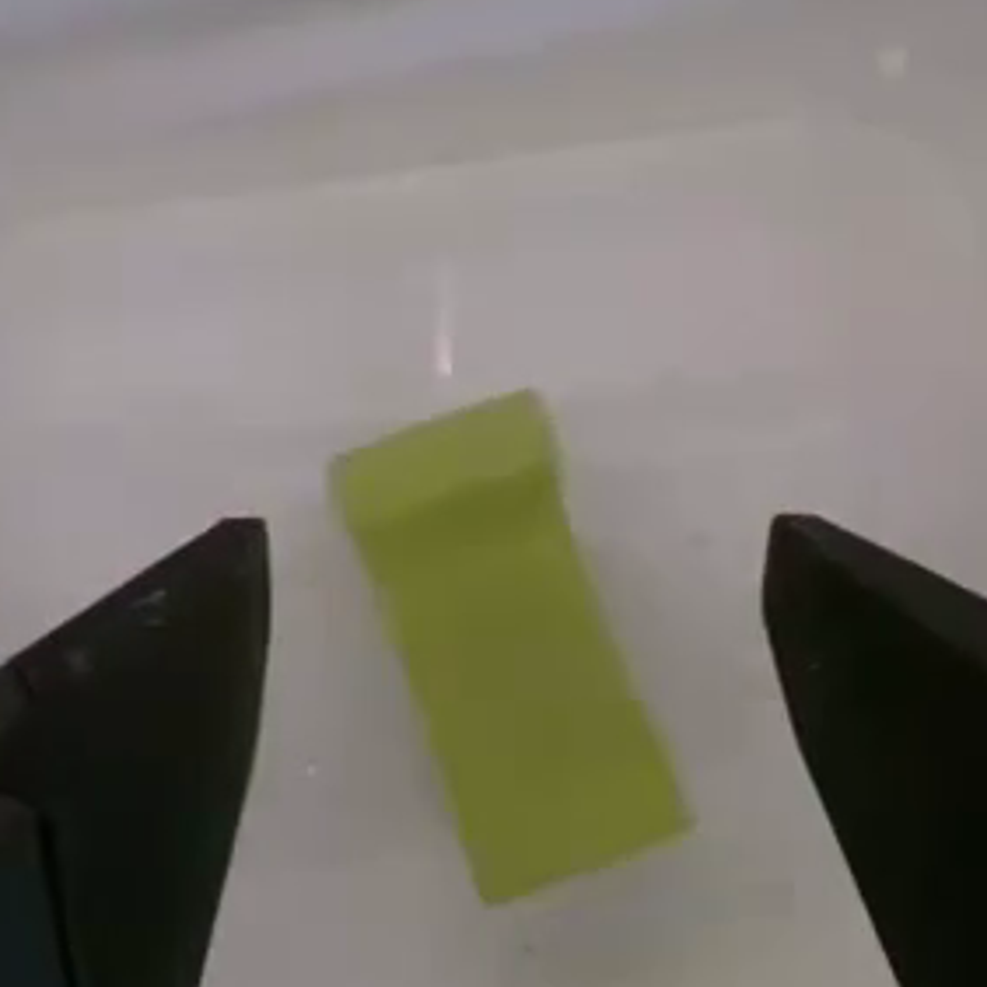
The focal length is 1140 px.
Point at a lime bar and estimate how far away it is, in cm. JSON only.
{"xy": [502, 666], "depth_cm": 16.2}
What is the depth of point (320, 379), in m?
0.182
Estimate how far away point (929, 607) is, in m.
0.083
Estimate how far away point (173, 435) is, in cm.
18.1
